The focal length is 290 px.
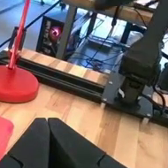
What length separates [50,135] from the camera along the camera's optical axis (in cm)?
8.8

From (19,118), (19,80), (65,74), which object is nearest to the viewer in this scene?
(19,118)

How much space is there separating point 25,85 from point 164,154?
347 millimetres

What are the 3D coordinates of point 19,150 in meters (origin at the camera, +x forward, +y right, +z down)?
(0.075, -0.017, 0.018)

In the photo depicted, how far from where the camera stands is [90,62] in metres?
2.741

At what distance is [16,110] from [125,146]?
0.811 ft

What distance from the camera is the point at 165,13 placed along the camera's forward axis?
2.274 feet

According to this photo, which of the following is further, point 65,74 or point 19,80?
point 65,74

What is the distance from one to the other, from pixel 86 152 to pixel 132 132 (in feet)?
2.082

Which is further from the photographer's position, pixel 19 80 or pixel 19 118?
pixel 19 80

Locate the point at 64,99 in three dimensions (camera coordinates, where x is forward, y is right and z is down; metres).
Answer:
(0.738, -0.053, 0.040)

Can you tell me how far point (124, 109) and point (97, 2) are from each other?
1.445ft

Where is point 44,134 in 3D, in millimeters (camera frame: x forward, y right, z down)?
(88, -12, 16)

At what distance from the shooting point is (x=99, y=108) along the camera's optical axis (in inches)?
29.41

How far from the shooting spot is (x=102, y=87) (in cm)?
81.6

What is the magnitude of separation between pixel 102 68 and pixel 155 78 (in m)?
1.961

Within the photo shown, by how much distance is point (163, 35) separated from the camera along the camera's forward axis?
27.57 inches

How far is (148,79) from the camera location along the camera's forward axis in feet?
2.350

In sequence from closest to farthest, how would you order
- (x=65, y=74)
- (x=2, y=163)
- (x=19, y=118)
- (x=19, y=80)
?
(x=2, y=163), (x=19, y=118), (x=19, y=80), (x=65, y=74)

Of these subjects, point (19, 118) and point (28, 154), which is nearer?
point (28, 154)

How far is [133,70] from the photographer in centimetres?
71.5

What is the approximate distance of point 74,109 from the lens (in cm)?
71.0

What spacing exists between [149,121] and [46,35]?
204.2 centimetres
